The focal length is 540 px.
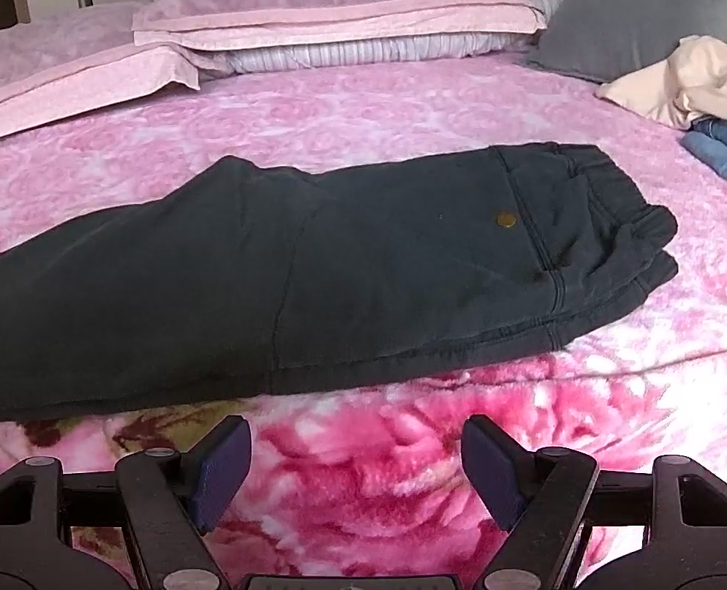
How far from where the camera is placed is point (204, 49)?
0.823m

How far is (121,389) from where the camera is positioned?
28.4 cm

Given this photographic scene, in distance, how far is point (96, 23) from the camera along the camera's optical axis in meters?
0.814

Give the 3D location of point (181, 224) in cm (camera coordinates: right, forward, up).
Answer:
(-13.3, 38.5, 5.2)

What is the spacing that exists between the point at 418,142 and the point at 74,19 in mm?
727

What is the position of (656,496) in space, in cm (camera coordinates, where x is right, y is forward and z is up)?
(4.7, 7.4, -3.2)

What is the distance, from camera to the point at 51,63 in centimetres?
74.4

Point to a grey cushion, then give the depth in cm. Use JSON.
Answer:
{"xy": [646, 9], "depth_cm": 73.3}

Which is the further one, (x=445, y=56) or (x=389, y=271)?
(x=445, y=56)

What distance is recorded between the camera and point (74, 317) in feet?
1.050

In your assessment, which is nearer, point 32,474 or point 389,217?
point 32,474

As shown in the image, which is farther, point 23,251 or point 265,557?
point 23,251

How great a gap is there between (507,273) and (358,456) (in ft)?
0.490

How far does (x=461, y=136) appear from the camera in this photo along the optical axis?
0.648 meters

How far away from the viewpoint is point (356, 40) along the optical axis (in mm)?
897

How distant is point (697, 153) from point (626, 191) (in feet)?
1.064

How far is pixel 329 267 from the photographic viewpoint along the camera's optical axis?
0.355 m

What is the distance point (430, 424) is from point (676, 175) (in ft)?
1.526
